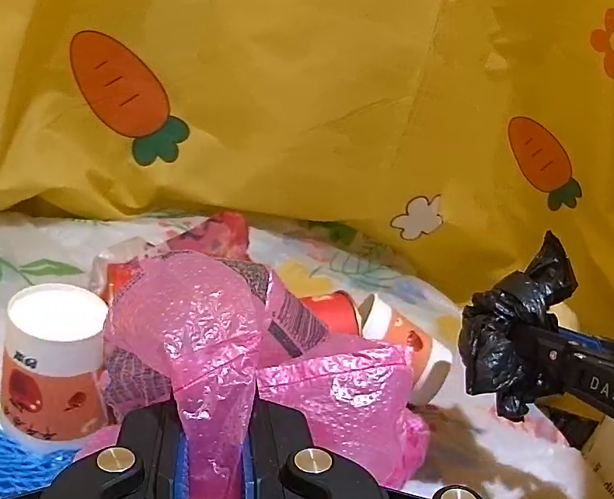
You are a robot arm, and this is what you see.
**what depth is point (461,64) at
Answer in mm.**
510 mm.

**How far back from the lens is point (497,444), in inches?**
13.5 in.

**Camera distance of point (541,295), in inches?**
10.6 in.

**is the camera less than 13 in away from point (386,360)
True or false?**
True.

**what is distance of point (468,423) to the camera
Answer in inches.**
14.1 in.

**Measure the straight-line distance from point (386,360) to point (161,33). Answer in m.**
0.420 m.

